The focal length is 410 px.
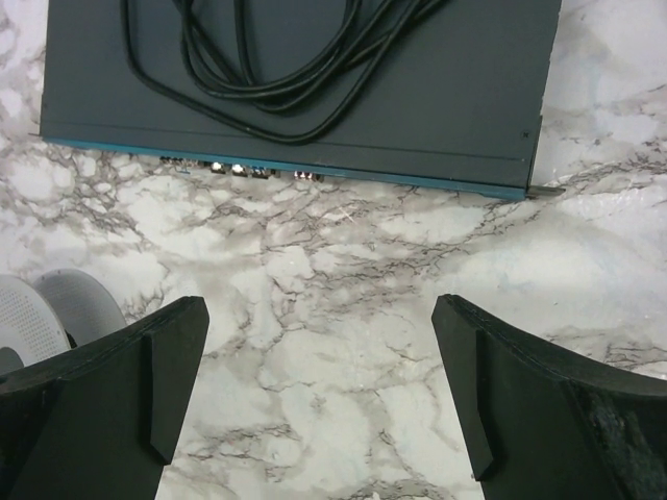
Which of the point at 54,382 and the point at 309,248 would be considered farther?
the point at 309,248

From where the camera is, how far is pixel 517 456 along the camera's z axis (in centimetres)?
8.6

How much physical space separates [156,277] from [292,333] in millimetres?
159

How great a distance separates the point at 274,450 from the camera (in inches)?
14.30

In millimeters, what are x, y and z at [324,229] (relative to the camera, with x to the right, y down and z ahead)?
(-9, -18, 334)

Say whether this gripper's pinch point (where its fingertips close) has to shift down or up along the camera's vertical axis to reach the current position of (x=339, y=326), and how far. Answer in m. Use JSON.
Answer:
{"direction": "down", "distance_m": 0.041}

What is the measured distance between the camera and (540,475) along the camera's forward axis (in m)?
0.076

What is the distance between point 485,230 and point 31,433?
273mm

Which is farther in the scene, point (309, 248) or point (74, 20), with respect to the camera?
point (74, 20)

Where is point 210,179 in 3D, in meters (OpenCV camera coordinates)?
(-0.116, -0.067, 0.376)

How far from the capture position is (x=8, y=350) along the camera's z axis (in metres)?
0.421

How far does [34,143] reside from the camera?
18.52 inches

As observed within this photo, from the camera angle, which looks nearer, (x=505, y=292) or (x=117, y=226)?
(x=505, y=292)

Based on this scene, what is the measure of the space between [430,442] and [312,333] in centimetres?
12.4

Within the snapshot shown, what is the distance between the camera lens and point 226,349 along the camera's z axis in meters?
0.378

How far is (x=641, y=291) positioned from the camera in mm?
252

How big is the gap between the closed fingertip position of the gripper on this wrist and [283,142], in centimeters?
17.2

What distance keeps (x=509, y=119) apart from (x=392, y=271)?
0.436 feet

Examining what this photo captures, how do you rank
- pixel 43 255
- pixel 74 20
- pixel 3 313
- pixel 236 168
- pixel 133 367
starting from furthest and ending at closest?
pixel 43 255 > pixel 3 313 > pixel 74 20 > pixel 236 168 > pixel 133 367

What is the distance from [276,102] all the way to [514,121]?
156 mm

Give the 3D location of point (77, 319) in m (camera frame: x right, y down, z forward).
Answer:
(-0.279, 0.072, 0.437)

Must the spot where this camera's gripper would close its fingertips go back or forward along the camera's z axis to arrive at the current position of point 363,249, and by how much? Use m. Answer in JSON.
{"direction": "forward", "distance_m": 0.172}

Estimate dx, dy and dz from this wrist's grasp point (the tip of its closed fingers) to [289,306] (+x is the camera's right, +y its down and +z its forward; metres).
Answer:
(-0.034, 0.027, 0.201)

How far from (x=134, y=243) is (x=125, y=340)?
13.89 inches

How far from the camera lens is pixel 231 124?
0.302m

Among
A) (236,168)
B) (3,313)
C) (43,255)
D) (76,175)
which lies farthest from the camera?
(43,255)

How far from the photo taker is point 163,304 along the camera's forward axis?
0.406 meters
